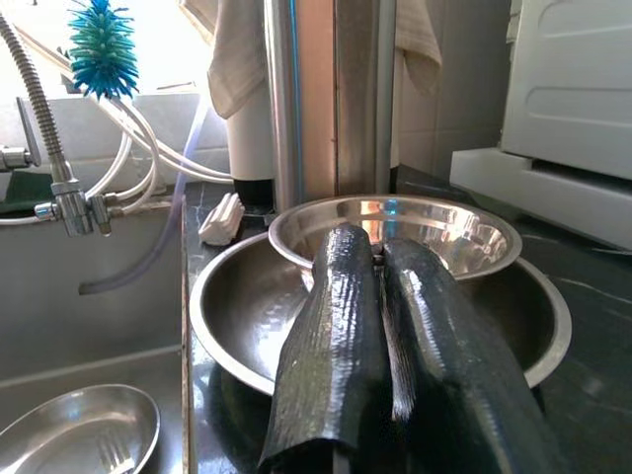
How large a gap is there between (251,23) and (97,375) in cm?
49.2

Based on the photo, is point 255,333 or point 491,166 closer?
point 255,333

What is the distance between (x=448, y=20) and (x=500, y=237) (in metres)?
0.515

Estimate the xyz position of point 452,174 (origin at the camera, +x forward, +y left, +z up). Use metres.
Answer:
(0.609, -0.207, 0.088)

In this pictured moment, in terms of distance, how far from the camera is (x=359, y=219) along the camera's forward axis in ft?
0.946

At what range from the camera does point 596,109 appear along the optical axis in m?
0.386

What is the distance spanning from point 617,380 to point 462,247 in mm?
101

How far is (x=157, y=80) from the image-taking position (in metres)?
0.534

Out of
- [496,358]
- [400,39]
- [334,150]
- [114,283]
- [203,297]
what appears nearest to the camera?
[496,358]

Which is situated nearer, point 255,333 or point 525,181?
point 255,333

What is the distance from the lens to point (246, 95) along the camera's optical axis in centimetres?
40.9

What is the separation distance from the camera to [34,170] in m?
0.477

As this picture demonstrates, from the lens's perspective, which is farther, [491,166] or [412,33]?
[491,166]

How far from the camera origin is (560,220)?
1.436 feet

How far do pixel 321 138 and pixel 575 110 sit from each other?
0.906 ft

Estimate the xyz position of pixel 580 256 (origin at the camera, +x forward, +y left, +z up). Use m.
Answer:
(0.324, -0.216, -0.021)

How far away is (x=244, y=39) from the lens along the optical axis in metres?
0.390

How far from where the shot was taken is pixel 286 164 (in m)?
0.352

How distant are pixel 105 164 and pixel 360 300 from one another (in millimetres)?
536

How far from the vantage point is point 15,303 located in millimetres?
498

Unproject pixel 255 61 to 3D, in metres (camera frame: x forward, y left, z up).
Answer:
(0.399, 0.064, 0.172)

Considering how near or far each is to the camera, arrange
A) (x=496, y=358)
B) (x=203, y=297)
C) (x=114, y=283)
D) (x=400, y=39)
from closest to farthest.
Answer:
1. (x=496, y=358)
2. (x=203, y=297)
3. (x=400, y=39)
4. (x=114, y=283)

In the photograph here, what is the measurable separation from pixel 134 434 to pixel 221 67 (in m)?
0.405
